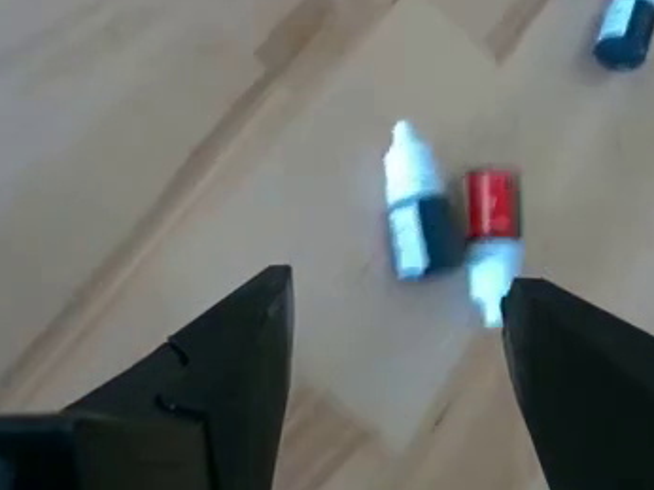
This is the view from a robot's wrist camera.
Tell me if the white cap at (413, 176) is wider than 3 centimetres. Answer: no
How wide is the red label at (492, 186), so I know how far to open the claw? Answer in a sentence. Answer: From the image, the width of the red label at (492, 186) is estimated at 1.7 centimetres.
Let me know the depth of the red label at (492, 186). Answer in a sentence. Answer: The depth of the red label at (492, 186) is 20.4 centimetres.
